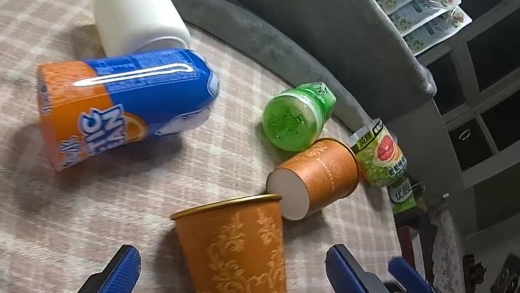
Pushing the green bottle at pixel (x=296, y=118) to the white cup at pixel (x=140, y=13) moves it, in depth from the camera, closer
direction to move the green bottle at pixel (x=296, y=118) to reach the white cup at pixel (x=140, y=13), left or right: left
the on-screen vertical direction for getting the white cup at pixel (x=140, y=13) to the green bottle at pixel (x=296, y=118) is down
